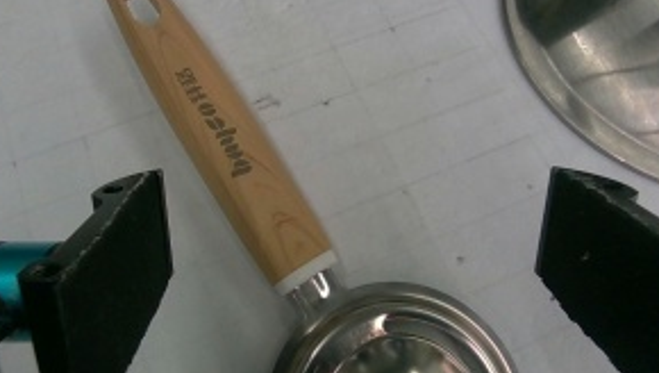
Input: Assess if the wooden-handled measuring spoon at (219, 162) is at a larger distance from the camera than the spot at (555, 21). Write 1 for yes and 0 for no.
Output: 0
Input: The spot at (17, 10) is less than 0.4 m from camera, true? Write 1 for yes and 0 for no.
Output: 1
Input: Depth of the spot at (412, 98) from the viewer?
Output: 17.7 cm.
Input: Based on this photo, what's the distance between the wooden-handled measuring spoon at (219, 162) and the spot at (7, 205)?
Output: 7.6 cm.
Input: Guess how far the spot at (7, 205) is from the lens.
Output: 15.6 cm.
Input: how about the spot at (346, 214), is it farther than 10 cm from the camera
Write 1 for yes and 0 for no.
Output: 1
